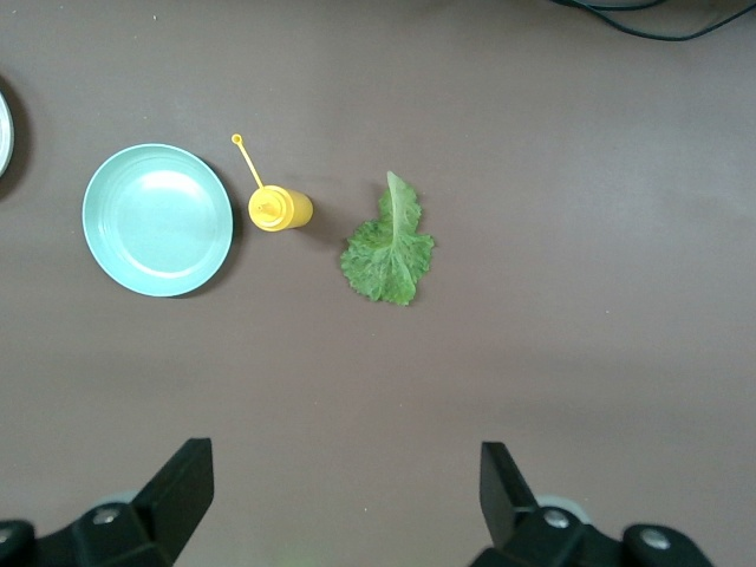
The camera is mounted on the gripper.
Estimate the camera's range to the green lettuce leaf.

60.6 cm

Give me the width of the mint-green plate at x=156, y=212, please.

19.6 cm

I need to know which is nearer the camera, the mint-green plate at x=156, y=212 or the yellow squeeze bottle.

the yellow squeeze bottle

